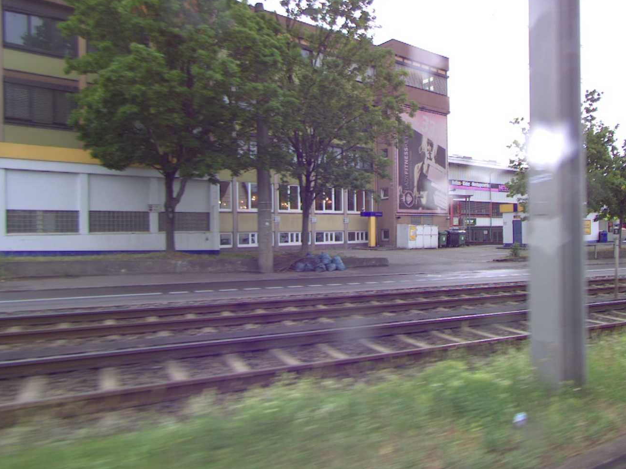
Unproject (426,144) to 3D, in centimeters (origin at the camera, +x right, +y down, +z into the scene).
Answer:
(983, -746, 3983)

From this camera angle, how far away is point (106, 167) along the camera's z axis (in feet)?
77.0

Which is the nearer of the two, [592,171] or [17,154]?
[17,154]

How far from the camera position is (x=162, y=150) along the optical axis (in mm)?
20039

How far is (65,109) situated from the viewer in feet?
74.2

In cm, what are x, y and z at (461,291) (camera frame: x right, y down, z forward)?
(375, 138, 1160)

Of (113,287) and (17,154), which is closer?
(113,287)

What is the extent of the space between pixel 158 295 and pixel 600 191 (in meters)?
28.3

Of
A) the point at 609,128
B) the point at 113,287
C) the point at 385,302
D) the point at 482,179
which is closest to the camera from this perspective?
the point at 385,302

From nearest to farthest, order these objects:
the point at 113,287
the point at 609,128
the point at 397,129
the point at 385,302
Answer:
the point at 385,302 → the point at 113,287 → the point at 397,129 → the point at 609,128

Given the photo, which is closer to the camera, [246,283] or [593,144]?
[246,283]

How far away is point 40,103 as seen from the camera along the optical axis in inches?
876

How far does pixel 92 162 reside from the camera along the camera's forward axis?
75.7 ft

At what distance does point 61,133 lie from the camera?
73.9ft

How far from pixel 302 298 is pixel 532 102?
6.87 m

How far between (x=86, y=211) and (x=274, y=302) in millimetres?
16794

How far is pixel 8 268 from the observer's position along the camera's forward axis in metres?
16.9

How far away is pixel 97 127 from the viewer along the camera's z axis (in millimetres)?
19019

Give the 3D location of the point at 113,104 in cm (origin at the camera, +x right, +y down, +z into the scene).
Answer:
(-679, -430, 1687)

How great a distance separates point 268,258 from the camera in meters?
19.9

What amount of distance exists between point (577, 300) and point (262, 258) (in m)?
16.4

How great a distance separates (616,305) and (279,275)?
11.7 m

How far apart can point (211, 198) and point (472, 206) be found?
136 ft
